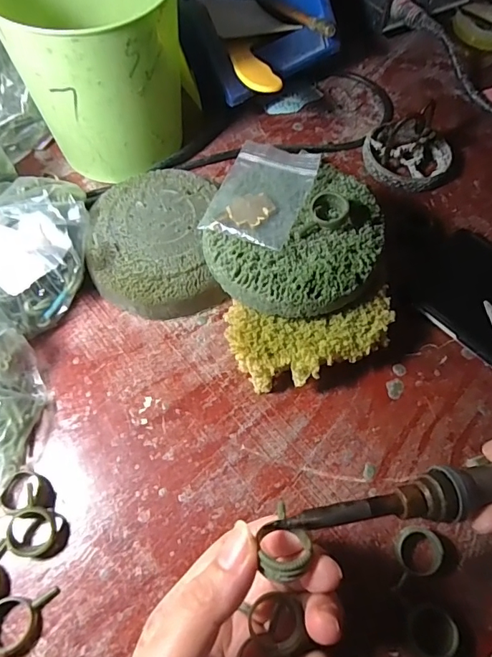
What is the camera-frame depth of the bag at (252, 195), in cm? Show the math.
Edges: (198, 228), (320, 155)
Actual size parallel to the image plane ≈ 8.2 cm
Size in the image = sqrt((320 - 198)^2 + (228 - 155)^2) = 142 px
Focal length ≈ 450 px
Distance from the camera = focal length * actual size / size in the image = 450 * 8.2 / 142 = 26.0 cm
